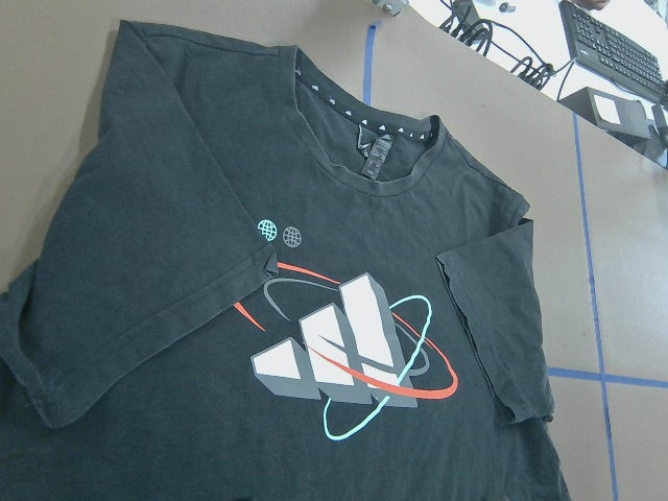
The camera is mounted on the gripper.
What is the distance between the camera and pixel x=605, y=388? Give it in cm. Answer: 63.7 centimetres, roughly.
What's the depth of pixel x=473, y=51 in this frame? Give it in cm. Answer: 63.4 centimetres.
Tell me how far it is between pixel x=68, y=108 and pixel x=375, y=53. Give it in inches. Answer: The distance is about 12.5 inches.
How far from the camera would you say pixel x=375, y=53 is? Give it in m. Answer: About 0.523 metres.
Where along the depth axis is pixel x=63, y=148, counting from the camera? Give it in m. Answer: Maybe 0.324 metres.
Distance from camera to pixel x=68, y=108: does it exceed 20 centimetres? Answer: yep
